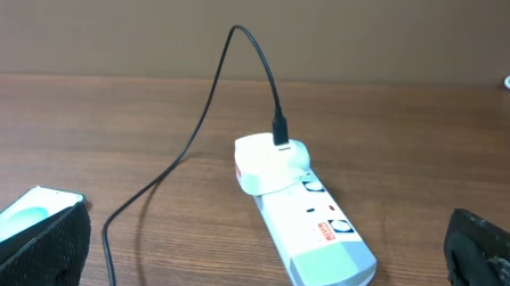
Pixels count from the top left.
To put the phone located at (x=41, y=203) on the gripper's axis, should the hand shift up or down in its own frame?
Down.
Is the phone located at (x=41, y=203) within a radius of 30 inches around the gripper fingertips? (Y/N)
Y.
